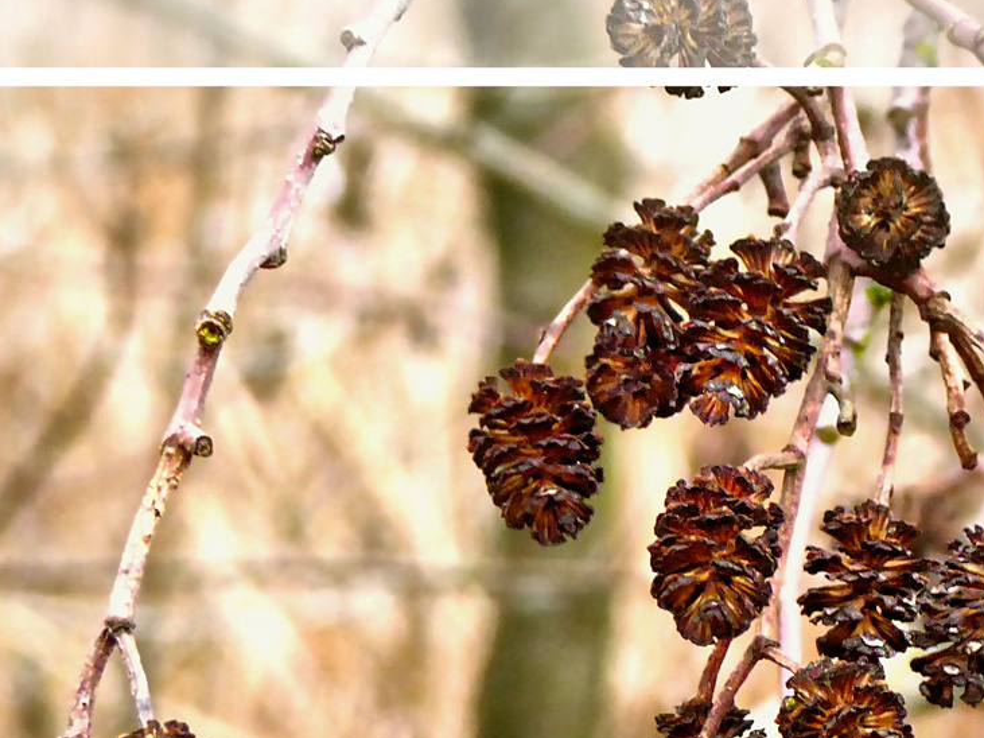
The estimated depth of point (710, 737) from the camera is 0.189 m.
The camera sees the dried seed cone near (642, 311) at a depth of 0.195 m.
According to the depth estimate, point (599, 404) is 0.194 m from the camera.
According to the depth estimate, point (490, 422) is 0.197 m from the camera.
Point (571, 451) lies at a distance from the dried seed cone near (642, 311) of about 0.015 m.
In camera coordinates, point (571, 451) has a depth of 0.195 m.
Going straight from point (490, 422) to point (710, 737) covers 0.038 m.
